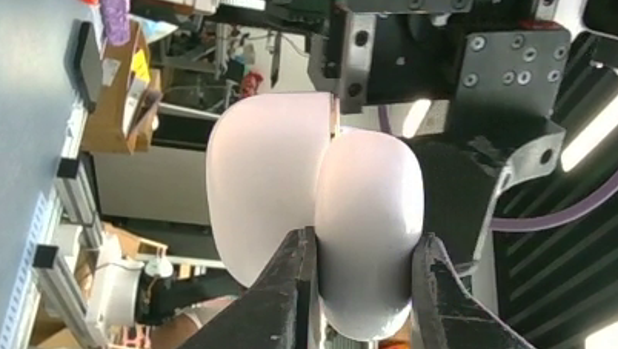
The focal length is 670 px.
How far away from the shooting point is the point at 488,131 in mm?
259

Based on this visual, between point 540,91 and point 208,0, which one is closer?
point 540,91

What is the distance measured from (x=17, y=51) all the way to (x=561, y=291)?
136.91 inches

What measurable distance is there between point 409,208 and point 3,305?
2.361 feet

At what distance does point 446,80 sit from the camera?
258 millimetres

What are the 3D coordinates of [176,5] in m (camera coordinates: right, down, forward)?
(-0.225, -0.290, 1.156)

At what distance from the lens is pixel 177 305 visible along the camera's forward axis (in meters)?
1.122

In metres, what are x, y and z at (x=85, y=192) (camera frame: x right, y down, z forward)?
(-0.312, 0.026, 0.962)

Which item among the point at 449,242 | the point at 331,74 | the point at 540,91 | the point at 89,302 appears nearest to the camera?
the point at 449,242

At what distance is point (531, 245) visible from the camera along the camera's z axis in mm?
3782

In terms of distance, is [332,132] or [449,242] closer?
[332,132]

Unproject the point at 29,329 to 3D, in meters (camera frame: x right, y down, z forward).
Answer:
(-0.348, 0.195, 0.864)

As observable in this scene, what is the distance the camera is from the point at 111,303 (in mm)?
1104

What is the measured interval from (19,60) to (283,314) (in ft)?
2.257

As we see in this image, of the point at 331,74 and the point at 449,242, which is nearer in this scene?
the point at 449,242

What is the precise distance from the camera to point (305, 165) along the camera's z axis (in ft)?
0.469

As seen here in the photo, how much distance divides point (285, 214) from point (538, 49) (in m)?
0.155

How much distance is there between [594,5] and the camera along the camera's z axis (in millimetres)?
271

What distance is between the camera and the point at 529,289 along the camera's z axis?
3816 mm

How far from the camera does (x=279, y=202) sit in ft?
0.475

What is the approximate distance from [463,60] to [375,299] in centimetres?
13.8

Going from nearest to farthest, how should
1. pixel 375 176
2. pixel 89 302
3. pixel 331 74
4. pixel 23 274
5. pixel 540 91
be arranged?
pixel 375 176, pixel 331 74, pixel 540 91, pixel 23 274, pixel 89 302

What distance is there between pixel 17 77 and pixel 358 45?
1.864 feet
